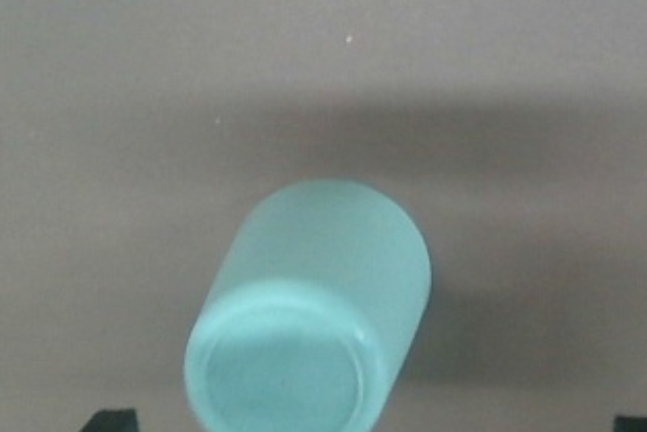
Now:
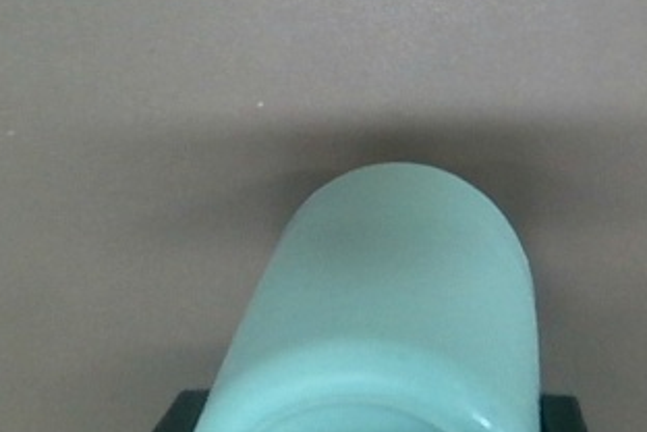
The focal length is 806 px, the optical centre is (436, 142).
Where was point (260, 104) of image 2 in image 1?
[217, 123]
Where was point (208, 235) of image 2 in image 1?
[177, 218]
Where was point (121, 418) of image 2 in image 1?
[108, 351]
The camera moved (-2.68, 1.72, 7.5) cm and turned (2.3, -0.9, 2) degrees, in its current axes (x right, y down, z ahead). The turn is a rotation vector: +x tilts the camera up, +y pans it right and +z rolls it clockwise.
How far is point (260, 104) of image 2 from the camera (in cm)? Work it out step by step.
Match in image 1: (217, 123)
Lens distortion: small
Without the rotation = (217, 123) rotated by (-2.3, 0.9, -2) degrees = (231, 163)
Disparity in y = 163 - 104 = 59 px
Pixels from centre = 163 - 142 = 21 px
Depth = (focal length · move down - pixels from centre · move ahead) / disparity = (806 · 1.72 - 21 · 7.5) / 59 = (1386.32 - 157.5) / 59 = 1228.82 / 59 = 20.8 cm
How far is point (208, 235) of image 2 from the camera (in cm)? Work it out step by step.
Match in image 1: (177, 218)
Lens distortion: small
Without the rotation = (177, 218) rotated by (-2.3, 0.9, -2) degrees = (193, 259)
Disparity in y = 259 - 235 = 24 px
Pixels from centre = 259 - 142 = 117 px
Depth = (focal length · move down - pixels from centre · move ahead) / disparity = (806 · 1.72 - 117 · 7.5) / 24 = (1386.32 - 877.5) / 24 = 508.82 / 24 = 21.2 cm
